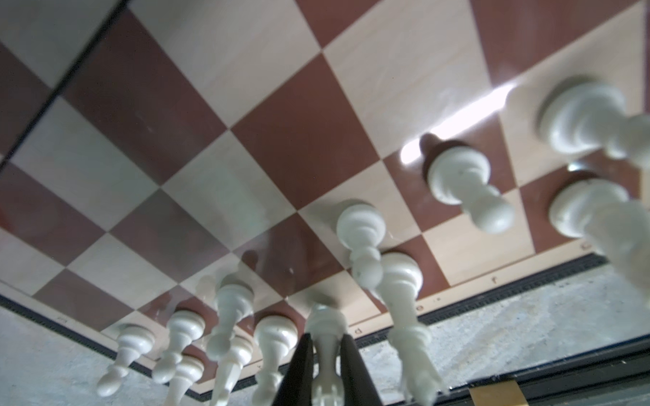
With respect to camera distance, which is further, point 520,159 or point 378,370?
point 378,370

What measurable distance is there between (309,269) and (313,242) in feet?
0.043

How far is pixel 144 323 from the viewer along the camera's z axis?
0.115 metres

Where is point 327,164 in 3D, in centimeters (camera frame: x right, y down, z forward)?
(0.1, -1.1, 7.2)

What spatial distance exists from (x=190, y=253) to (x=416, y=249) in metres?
0.084

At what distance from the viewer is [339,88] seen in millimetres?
61

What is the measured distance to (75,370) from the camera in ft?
0.563

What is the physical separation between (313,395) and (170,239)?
0.070 m

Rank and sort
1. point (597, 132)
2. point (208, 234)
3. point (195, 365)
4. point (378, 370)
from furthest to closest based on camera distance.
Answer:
1. point (378, 370)
2. point (195, 365)
3. point (208, 234)
4. point (597, 132)

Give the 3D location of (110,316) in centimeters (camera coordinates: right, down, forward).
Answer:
(-10.0, 5.0, 11.3)

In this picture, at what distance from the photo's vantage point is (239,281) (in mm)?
99

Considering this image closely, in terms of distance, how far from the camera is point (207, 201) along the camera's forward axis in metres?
0.079

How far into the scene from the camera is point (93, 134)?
69 mm

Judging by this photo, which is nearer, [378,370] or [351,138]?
[351,138]

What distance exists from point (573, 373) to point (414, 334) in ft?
0.566

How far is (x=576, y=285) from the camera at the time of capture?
11.8 centimetres

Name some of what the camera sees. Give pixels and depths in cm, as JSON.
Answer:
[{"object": "brown-and-cream chequered board", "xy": [291, 141], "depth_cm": 6.8}]

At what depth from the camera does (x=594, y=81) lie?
2.32 inches
